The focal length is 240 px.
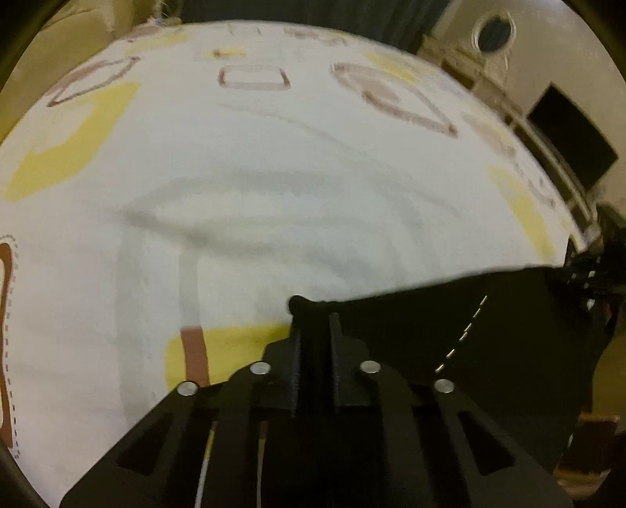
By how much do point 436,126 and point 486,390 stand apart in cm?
41.5

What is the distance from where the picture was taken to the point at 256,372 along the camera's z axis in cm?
7.6

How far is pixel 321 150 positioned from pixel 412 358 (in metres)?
0.19

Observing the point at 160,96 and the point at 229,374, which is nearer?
the point at 229,374

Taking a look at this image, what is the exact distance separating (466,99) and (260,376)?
1.14 metres

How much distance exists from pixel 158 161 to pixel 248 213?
0.10m

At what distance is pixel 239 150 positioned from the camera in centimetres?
18.8

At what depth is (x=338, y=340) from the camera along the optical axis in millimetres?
98

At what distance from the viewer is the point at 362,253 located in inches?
6.62

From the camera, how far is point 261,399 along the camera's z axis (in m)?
0.07

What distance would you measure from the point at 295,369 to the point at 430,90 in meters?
0.77

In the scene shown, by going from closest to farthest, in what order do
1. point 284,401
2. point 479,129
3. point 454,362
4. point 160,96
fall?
point 284,401 < point 454,362 < point 160,96 < point 479,129

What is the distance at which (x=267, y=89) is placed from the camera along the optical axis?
0.26 metres

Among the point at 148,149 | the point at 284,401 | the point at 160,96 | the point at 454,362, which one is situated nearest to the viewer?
the point at 284,401

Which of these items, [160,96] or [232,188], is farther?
[160,96]

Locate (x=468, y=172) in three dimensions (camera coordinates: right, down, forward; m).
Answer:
(0.229, -0.133, 0.288)

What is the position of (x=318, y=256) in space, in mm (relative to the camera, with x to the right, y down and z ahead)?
(2, -3, 158)

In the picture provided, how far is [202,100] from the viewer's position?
0.22 meters

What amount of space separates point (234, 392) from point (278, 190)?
146 millimetres

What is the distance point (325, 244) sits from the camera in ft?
0.54

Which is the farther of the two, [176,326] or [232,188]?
[232,188]

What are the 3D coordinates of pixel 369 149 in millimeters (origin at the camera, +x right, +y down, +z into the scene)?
(59, -122, 235)

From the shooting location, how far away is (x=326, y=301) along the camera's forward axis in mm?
145
